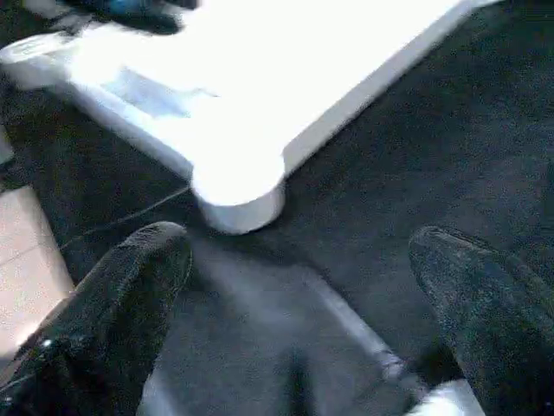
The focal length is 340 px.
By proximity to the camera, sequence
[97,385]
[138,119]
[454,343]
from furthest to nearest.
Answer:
[138,119]
[454,343]
[97,385]

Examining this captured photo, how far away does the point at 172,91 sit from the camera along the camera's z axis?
34.1 centimetres

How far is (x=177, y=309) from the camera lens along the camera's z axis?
8.40 inches

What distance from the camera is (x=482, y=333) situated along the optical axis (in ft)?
0.231

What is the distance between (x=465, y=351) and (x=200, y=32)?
0.436 meters

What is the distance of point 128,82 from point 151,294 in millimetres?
354

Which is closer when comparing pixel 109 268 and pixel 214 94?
pixel 109 268

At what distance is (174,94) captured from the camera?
341 millimetres

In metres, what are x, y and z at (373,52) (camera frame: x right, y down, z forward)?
(0.106, -0.171, 0.372)

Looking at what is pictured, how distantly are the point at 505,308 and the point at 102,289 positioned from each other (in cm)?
7.6

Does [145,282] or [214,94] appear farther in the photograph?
[214,94]

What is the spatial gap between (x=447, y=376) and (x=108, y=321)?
0.610ft

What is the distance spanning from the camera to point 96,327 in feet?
0.187

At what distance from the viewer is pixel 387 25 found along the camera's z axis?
40.5 cm

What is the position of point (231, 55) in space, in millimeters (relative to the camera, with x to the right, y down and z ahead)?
(-50, -173, 382)

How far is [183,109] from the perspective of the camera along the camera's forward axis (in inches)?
13.47

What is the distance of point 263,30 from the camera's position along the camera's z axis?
0.408 meters
